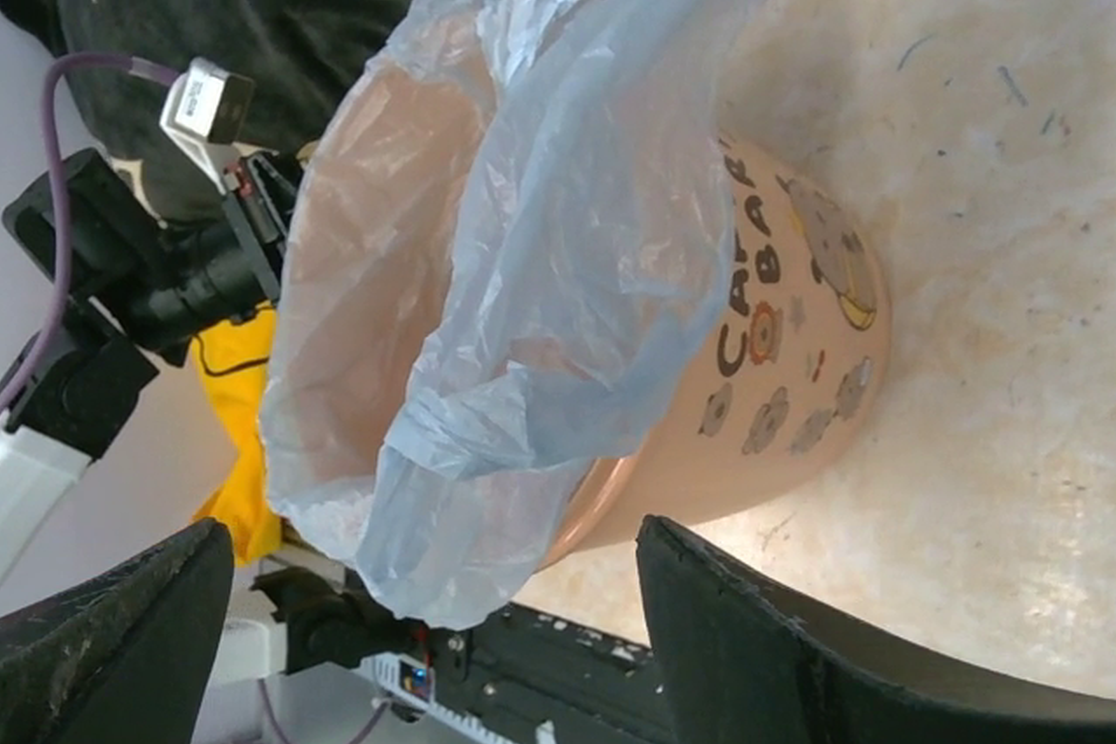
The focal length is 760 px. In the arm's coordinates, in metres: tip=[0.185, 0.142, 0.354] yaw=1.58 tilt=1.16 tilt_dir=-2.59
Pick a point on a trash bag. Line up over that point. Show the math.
Trash bag: pixel (507, 273)
Going straight down, the gripper lands at: (974, 483)
Gap right in the image ≈ -0.028 m
Gap up in the image ≈ 0.063 m
Image right, in the arm's axes = (cos(yaw), sin(yaw)) = (cos(1.58), sin(1.58)) = (-0.009, 1.000)
Image up, in the arm's axes = (-sin(yaw), cos(yaw)) = (-1.000, -0.009)
Move = gap right × image right + gap up × image up = -0.028 × (-0.009, 1.000) + 0.063 × (-1.000, -0.009) = (-0.063, -0.029) m
New position = tip + move = (0.185, 0.142) + (-0.063, -0.029) = (0.122, 0.113) m
Length of the move = √((-0.063)² + (-0.029)²) = 0.069 m
Lined up before the move (within 0.02 m)? 0.069 ≥ 0.02, so no
